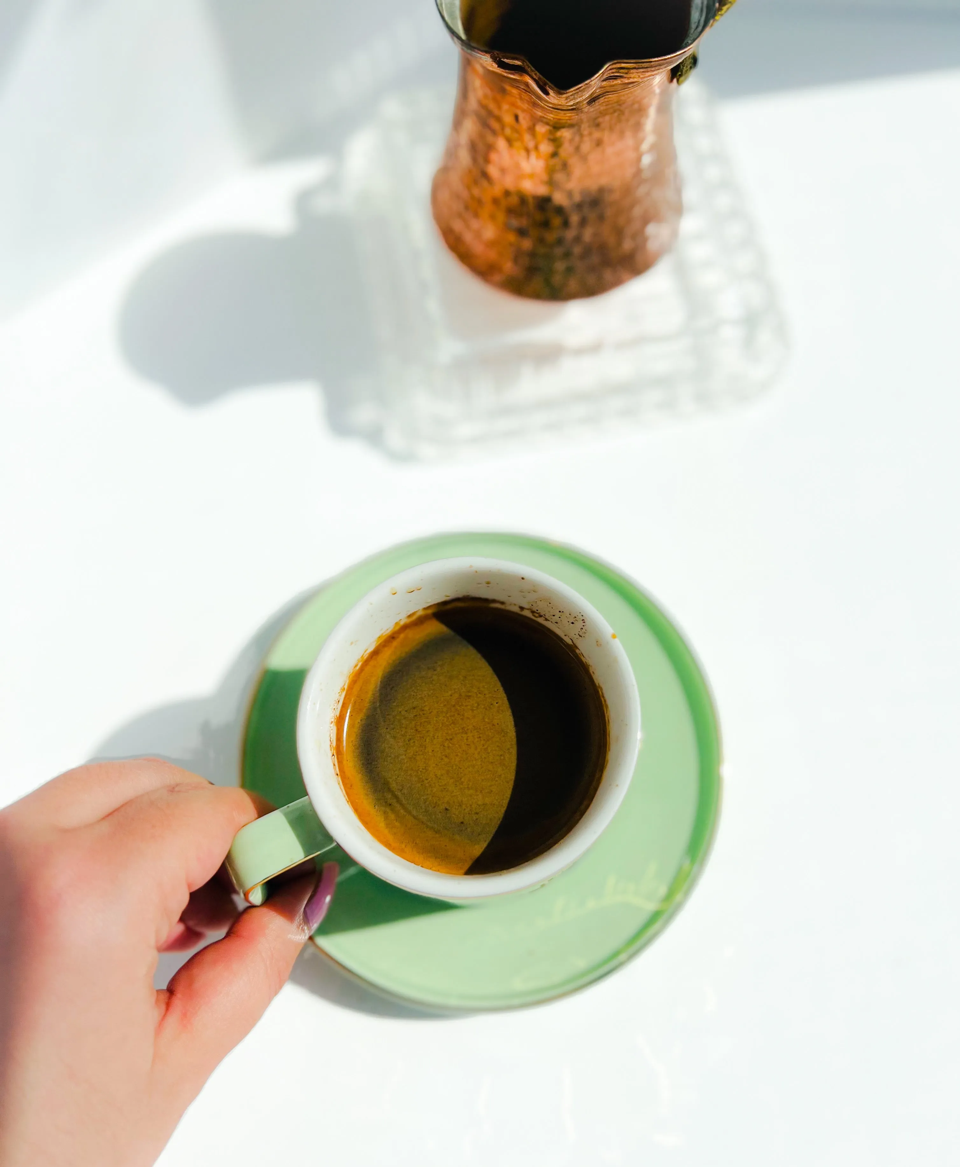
I'm trying to figure out if the white espresso cup at column 328, row 696 or the clear glass tray at column 537, row 344 is closer to the camera. Which?
1: the white espresso cup 2: the clear glass tray

1

Kindly provide the distance between the green saucer at column 579, row 895 and point column 387, row 85.
1: 25cm 2: 15cm

1

Which is at a greater distance from the camera, point column 886, row 308 or the green saucer at column 579, row 895?
1: the green saucer at column 579, row 895 2: point column 886, row 308

2

Distance, the clear glass tray at column 537, row 344 to the white espresso cup at column 328, row 696?
1: 13cm 2: 9cm 3: 19cm 4: 29cm

1

how far away is point column 512, row 247 from the camera in this shot
1: 63cm 2: 35cm 3: 19cm

2

